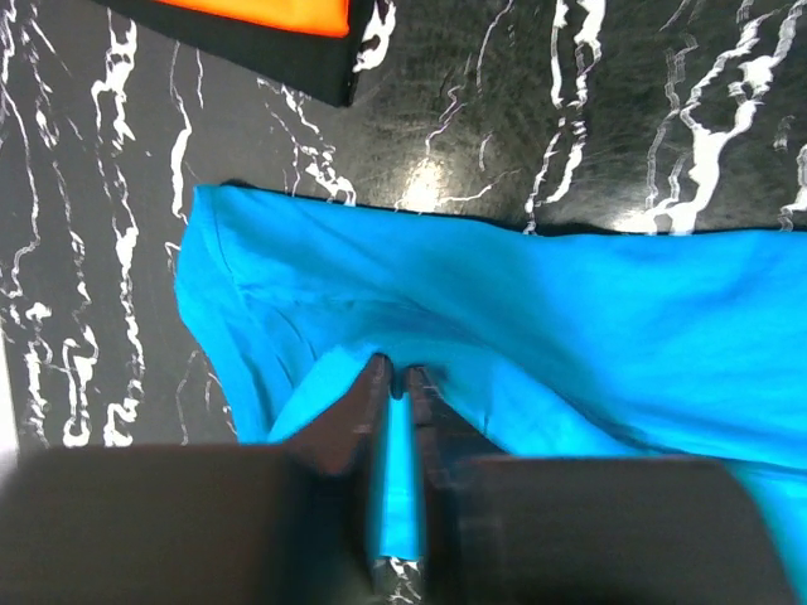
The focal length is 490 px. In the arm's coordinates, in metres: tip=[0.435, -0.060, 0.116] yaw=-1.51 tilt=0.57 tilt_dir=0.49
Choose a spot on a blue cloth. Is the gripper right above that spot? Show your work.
Blue cloth: pixel (575, 345)
Where the gripper would land: (454, 281)
Offset right in the picture ≈ 0.059 m
Offset up in the picture ≈ -0.028 m
Picture right, in the arm's axes = (cos(yaw), sin(yaw)) = (cos(-1.51), sin(-1.51)) = (0.061, -0.998)
Picture up, in the arm's axes = (-sin(yaw), cos(yaw)) = (0.998, 0.061)
Move = offset right * picture right + offset up * picture up = 0.059 * (0.061, -0.998) + (-0.028) * (0.998, 0.061) = (-0.024, -0.061) m
Goal = tip + move = (0.435, -0.060) + (-0.024, -0.061) = (0.411, -0.121) m
Length of the move = sqrt((-0.024)^2 + (-0.061)^2) = 0.066 m
Lined up (within 0.02 m)? 0.066 >= 0.02, so no
